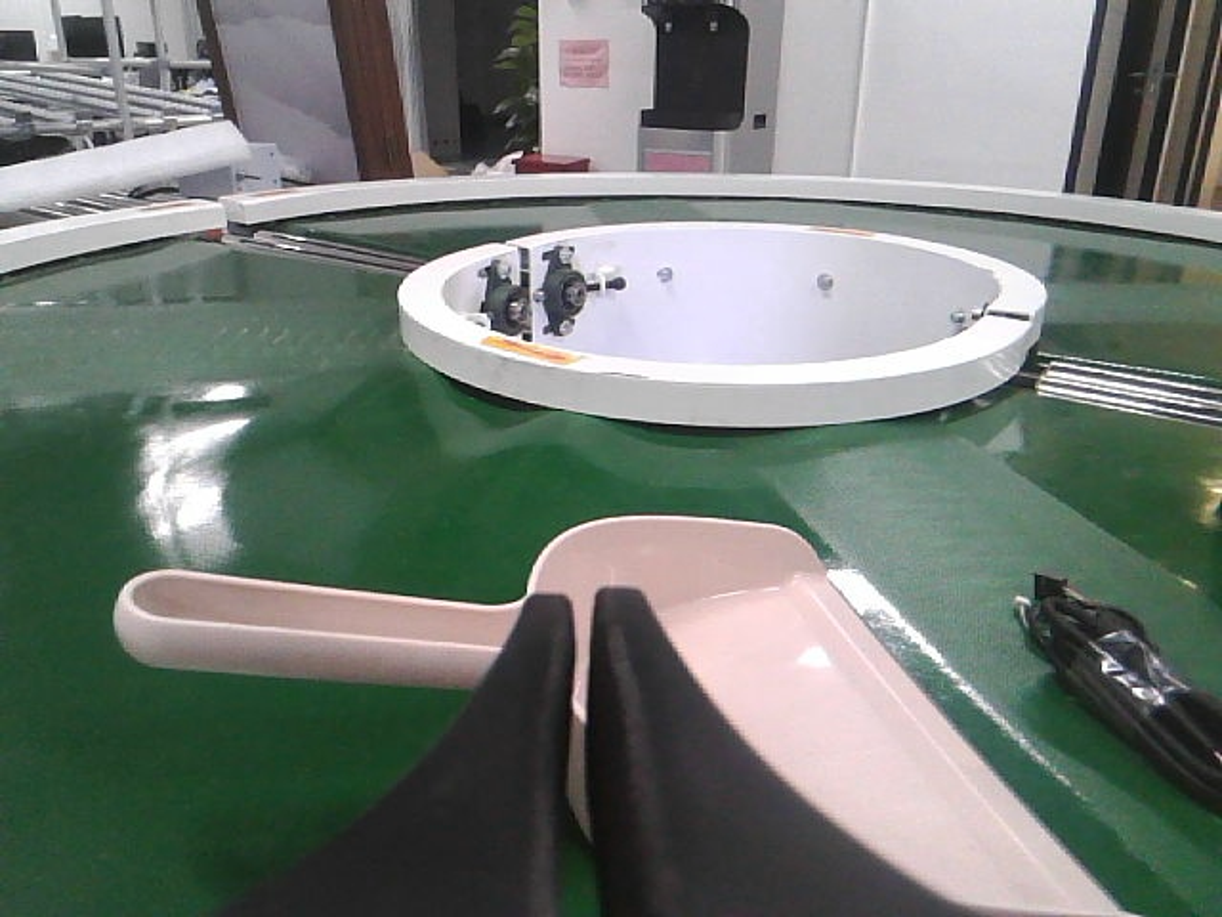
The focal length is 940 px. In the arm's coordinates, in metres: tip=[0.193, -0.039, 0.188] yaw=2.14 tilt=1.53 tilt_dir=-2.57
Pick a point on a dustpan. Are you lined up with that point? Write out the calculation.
Dustpan: at (764, 650)
Going straight down, the gripper lands: below the image
Error right in the image ≈ 0.074 m
Error up in the image ≈ 0.228 m
Image right, in the arm's axes = (cos(yaw), sin(yaw)) = (cos(2.14), sin(2.14)) = (-0.539, 0.842)
Image up, in the arm's axes = (-sin(yaw), cos(yaw)) = (-0.842, -0.539)
Move = error right × image right + error up × image up = 0.074 × (-0.539, 0.842) + 0.228 × (-0.842, -0.539) = (-0.232, -0.061) m
Target = tip + move = (0.193, -0.039) + (-0.232, -0.061) = (-0.039, -0.100) m
Length of the move = √((-0.232)² + (-0.061)²) = 0.240 m
Lined up (within 0.02 m)? 0.240 ≥ 0.02, so no
